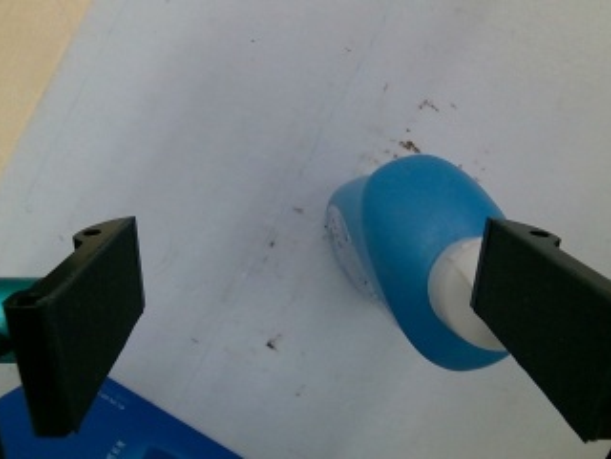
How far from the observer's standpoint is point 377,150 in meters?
0.311

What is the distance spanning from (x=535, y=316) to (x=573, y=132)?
0.957 ft

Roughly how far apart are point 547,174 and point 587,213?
4.0 centimetres

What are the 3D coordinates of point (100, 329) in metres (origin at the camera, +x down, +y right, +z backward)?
(0.020, -0.041, -0.080)

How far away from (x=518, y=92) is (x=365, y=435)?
277 millimetres

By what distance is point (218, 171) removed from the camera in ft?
1.005

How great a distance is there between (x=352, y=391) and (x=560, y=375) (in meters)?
0.254

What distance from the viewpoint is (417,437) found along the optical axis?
1.037ft

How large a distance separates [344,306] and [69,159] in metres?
0.236

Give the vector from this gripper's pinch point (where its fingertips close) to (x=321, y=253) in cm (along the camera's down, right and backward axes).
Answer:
(1.0, 1.1, -19.7)

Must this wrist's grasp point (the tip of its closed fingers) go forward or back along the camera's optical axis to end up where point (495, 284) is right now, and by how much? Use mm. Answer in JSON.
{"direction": "back", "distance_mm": 19}

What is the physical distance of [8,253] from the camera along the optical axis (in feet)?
0.989

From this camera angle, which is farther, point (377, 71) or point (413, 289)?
point (377, 71)

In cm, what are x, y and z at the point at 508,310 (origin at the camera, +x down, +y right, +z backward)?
(1.7, 4.3, -9.1)

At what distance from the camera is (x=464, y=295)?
4.13 inches

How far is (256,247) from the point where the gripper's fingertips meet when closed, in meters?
0.199

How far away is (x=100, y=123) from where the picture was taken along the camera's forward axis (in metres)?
0.302

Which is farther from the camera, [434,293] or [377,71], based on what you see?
[377,71]

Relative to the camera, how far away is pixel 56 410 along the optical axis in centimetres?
6.7

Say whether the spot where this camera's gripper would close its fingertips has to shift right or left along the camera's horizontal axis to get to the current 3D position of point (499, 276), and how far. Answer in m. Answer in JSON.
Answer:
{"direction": "right", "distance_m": 0.042}

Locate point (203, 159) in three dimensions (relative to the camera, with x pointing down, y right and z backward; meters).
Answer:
(-0.052, -0.077, -0.306)

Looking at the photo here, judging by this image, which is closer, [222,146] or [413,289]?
[413,289]

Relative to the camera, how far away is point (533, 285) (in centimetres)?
8.4

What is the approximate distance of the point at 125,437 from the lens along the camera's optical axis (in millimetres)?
256

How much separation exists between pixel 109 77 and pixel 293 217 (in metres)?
0.174
